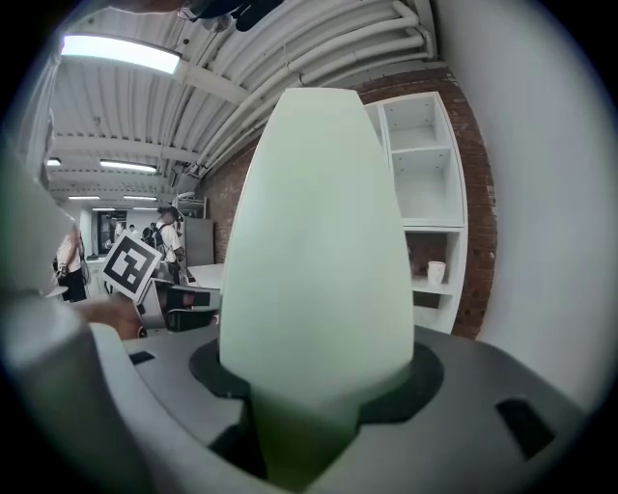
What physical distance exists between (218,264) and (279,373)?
8.481 feet

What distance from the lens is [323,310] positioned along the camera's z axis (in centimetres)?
5.4

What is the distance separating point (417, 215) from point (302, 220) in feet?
2.843

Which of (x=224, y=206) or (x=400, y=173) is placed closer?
(x=400, y=173)

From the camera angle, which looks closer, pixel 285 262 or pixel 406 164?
pixel 285 262

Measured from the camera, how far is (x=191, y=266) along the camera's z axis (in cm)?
201.3

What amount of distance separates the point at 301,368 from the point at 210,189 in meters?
3.611

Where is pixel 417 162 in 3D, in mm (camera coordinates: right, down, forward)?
(503, -402, 555)

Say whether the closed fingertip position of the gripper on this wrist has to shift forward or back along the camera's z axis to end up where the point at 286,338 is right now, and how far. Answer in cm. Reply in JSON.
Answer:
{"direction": "back", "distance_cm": 5.5}

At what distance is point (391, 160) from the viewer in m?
0.537

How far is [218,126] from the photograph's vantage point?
5.449 feet

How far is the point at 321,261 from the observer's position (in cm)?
5.8

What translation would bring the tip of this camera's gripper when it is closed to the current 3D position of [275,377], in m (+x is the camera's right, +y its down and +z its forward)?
(-0.009, 0.003, -0.058)

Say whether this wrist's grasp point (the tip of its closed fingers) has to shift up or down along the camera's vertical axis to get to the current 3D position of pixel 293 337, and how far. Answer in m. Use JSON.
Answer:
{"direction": "up", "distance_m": 0.017}

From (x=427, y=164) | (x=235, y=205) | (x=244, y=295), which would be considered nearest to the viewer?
(x=244, y=295)

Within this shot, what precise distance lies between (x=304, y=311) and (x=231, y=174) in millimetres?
2696

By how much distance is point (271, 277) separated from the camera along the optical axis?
0.184 feet

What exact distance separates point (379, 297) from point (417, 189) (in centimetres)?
89.5

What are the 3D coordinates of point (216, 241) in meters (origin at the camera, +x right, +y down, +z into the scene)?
(-1.768, -0.085, 2.420)

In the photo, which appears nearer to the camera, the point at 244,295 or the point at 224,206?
the point at 244,295

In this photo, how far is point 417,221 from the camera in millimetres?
502

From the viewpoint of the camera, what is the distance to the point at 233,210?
2.004 metres

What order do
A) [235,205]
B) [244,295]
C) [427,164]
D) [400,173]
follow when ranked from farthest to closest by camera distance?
[235,205], [400,173], [427,164], [244,295]

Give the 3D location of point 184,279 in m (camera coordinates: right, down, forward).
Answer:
(-1.796, 0.467, 1.649)

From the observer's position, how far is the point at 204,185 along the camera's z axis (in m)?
2.974

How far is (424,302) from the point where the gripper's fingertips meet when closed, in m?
0.932

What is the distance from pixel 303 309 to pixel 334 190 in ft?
0.173
